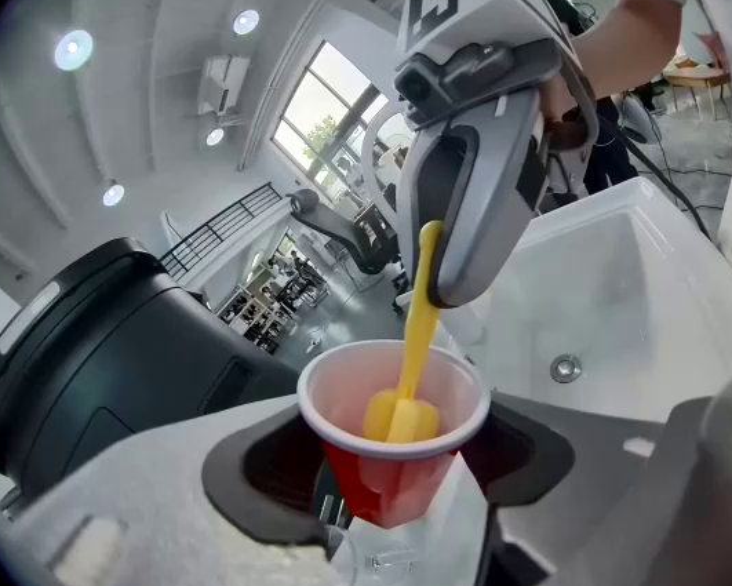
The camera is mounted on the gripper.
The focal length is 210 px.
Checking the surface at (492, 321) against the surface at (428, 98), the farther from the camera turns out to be the surface at (492, 321).
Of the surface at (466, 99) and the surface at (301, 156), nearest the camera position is the surface at (466, 99).
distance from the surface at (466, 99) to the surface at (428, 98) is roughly 2.3 centimetres
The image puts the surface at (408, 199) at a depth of 11.6 centimetres.
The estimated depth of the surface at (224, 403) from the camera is 29.5 centimetres.
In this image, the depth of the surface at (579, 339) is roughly 27.5 centimetres.
